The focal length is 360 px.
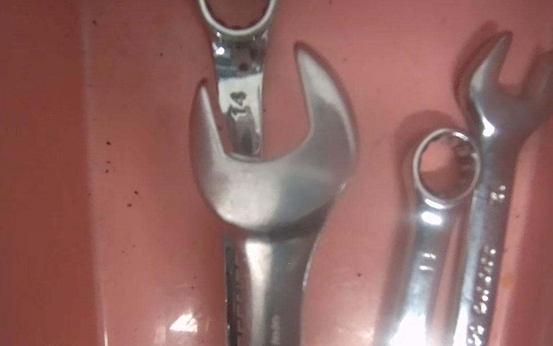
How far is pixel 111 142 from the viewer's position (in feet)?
0.353

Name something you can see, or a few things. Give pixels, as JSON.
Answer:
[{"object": "topmost wrench", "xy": [270, 177]}]

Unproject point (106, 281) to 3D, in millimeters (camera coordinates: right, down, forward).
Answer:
(-54, 33, 111)

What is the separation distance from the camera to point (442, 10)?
4.15 inches

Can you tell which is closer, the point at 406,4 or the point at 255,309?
the point at 255,309

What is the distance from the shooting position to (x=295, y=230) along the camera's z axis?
2.97 inches

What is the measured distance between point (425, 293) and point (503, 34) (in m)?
0.074

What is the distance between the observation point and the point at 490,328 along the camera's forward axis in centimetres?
11.3

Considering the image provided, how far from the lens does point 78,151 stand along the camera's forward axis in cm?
10.3

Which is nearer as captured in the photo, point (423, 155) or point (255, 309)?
point (255, 309)

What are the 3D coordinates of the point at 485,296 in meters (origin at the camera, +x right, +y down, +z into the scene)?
(0.068, 0.038, 0.112)

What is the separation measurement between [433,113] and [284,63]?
1.82 inches

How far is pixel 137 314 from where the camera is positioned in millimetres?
112

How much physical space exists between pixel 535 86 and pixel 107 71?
0.123 meters

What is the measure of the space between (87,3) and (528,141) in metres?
0.133

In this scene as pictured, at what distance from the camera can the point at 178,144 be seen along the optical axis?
0.353ft

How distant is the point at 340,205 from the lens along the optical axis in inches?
4.32
